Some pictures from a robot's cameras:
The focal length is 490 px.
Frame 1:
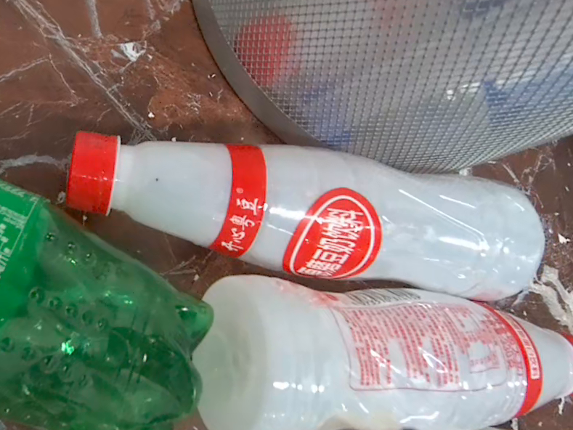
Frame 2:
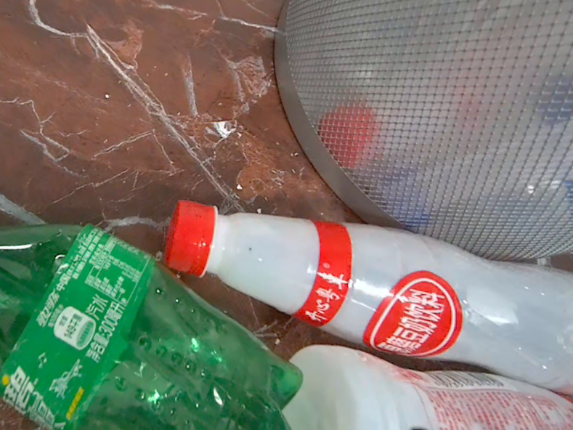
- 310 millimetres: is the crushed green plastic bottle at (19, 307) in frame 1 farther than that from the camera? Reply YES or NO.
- NO
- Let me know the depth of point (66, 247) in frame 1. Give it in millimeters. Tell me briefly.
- Close to 151 millimetres.
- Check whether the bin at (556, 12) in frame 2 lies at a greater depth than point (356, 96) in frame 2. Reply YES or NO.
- NO
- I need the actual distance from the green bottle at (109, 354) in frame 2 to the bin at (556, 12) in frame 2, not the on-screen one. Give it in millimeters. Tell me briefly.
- About 181 millimetres.
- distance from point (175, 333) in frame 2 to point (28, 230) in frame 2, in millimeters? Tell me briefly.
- It's about 68 millimetres.
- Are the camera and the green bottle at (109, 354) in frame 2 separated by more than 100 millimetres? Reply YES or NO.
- YES
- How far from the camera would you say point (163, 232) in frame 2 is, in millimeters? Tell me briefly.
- Point (163, 232) in frame 2 sits about 232 millimetres away.
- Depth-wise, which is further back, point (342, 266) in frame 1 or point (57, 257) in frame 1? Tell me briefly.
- Point (342, 266) in frame 1 is farther.
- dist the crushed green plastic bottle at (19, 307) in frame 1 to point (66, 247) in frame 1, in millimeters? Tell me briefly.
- I get 23 millimetres.
